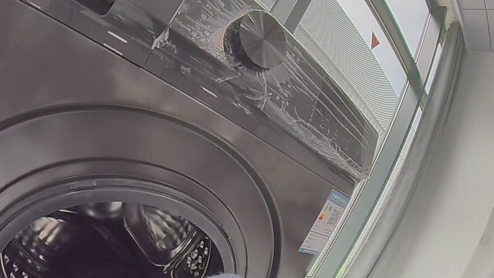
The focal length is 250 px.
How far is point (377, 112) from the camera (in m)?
1.782
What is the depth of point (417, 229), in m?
1.862
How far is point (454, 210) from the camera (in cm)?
169.4
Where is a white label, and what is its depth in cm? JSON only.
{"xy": [330, 215], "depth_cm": 38.0}
